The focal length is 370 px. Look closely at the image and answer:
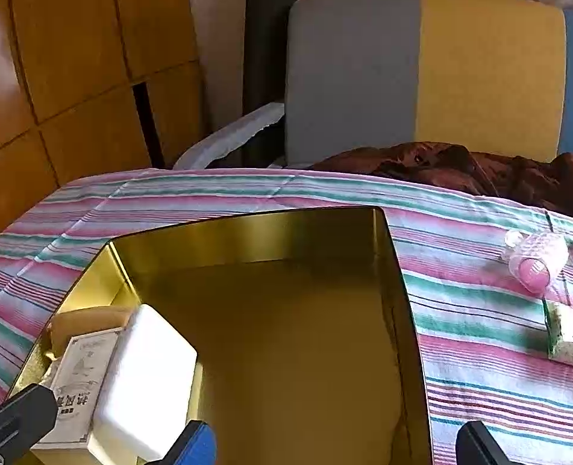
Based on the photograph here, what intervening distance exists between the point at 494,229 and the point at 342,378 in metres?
0.250

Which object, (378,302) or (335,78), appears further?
(335,78)

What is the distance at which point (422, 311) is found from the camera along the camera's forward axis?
27.2 cm

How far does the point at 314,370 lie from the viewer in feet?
0.785

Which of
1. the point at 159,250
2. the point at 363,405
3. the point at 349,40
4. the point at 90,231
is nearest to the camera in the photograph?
the point at 363,405

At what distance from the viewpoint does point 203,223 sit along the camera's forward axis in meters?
0.343

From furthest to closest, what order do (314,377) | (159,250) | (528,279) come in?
(159,250) > (528,279) > (314,377)

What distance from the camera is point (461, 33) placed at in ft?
2.523

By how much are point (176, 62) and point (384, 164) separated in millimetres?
1011

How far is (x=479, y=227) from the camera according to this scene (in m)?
0.364

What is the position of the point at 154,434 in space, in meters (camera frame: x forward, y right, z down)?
(0.176, -0.078, 0.108)

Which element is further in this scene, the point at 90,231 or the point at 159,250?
the point at 90,231

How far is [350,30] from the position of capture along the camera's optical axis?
90.3cm

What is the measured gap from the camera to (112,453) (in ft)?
0.538

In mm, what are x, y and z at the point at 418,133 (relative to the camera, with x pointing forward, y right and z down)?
(903, 329, -272)

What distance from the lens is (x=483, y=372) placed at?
212 mm

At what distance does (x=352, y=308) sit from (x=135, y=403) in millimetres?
178

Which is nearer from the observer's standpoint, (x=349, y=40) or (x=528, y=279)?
(x=528, y=279)

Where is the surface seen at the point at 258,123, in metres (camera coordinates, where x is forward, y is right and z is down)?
(0.954, -0.079, -0.290)

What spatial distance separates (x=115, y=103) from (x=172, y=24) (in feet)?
1.345

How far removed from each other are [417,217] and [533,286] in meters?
0.154

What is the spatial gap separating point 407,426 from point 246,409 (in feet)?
0.342

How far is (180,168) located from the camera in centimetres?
74.8
